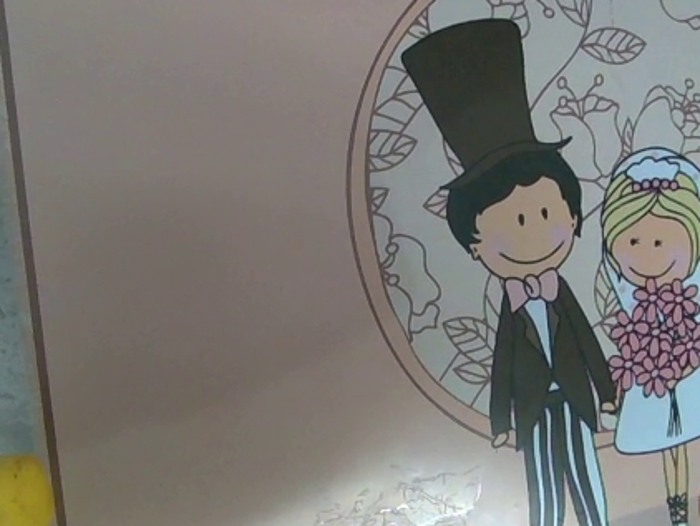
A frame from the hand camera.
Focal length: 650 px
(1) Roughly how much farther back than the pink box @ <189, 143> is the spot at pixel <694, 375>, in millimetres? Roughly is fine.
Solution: Roughly 37 mm farther from the camera.
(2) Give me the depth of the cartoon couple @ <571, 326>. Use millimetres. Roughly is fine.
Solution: 143 mm from the camera.
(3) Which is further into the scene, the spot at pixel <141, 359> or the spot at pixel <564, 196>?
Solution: I'd go with the spot at pixel <564, 196>.
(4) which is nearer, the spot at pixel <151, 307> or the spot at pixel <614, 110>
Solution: The spot at pixel <151, 307> is nearer.
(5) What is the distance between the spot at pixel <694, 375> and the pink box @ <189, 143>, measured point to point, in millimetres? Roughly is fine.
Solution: It comes to 127 mm.
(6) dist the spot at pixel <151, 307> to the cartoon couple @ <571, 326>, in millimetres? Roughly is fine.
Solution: I'd say 88 mm.
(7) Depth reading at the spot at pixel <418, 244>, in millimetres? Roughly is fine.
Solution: Its depth is about 131 mm.
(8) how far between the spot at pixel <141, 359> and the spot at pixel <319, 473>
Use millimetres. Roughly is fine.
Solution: Around 40 mm.
